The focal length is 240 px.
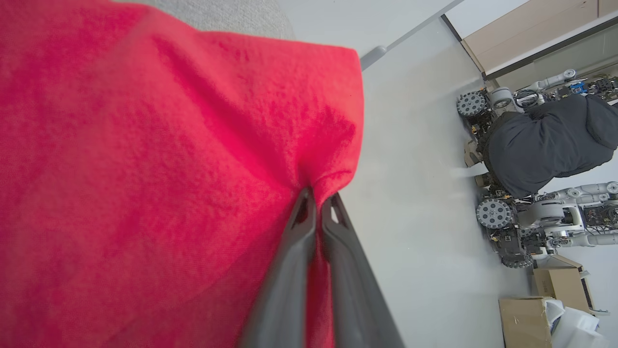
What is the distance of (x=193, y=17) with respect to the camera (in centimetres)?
17.4

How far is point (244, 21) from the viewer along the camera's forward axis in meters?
0.217
